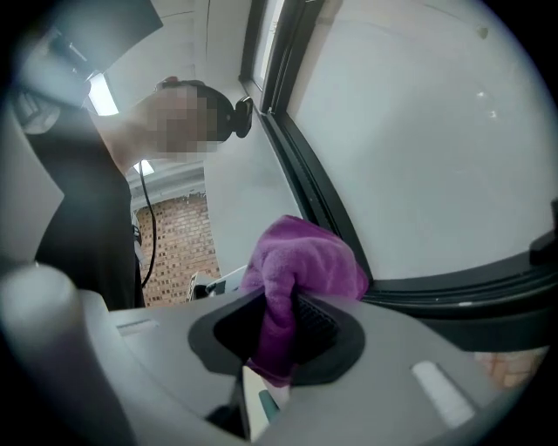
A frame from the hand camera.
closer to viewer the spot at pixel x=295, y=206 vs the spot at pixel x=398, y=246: the spot at pixel x=398, y=246
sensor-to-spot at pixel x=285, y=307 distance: 8.6 centimetres
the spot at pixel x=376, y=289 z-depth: 23.0 centimetres
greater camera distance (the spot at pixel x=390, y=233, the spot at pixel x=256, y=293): the spot at pixel x=390, y=233
